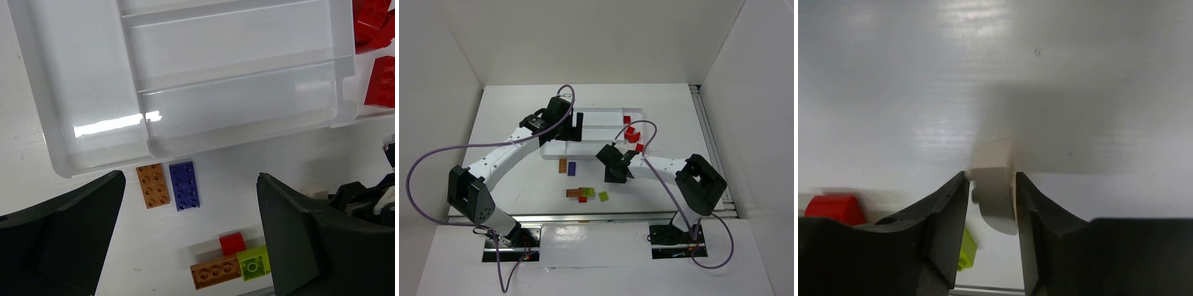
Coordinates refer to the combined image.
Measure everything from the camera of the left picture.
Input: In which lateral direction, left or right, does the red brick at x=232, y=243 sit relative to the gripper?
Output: right
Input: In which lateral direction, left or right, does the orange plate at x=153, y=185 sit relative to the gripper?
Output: left
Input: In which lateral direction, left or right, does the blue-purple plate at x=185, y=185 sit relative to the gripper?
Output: left
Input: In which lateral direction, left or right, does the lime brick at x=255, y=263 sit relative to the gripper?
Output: right
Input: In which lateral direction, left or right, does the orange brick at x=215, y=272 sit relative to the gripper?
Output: right
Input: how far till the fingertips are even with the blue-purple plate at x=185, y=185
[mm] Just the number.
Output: 85
